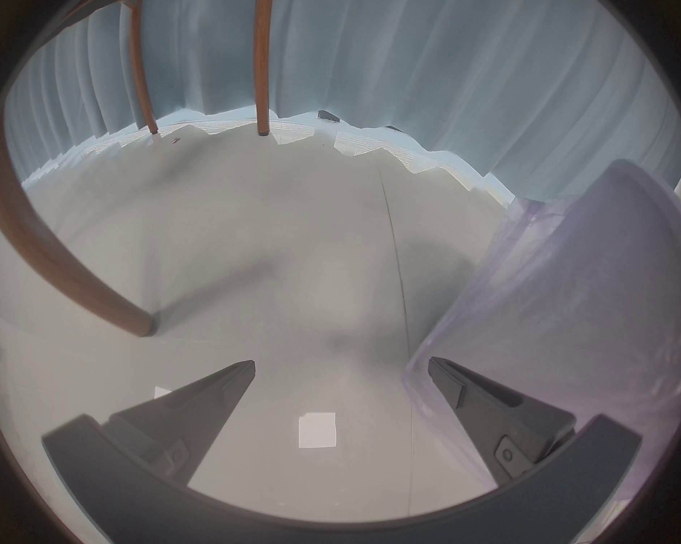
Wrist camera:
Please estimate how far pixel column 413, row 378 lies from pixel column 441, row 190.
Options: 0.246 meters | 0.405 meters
0.405 meters
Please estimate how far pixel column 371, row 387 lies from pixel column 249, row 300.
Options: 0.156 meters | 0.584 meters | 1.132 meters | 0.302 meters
0.156 meters
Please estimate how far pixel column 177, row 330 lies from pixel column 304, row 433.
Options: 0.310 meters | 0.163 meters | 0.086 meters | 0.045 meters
0.163 meters
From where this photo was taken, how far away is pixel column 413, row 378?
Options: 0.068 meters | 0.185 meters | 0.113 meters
0.185 meters
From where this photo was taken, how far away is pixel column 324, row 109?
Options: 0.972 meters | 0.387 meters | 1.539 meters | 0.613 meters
0.387 meters
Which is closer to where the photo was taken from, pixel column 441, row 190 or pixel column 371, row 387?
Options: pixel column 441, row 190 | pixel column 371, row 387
pixel column 371, row 387
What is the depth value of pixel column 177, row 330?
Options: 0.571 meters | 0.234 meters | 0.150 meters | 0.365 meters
0.150 meters
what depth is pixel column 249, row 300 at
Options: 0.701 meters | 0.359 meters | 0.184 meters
0.184 meters
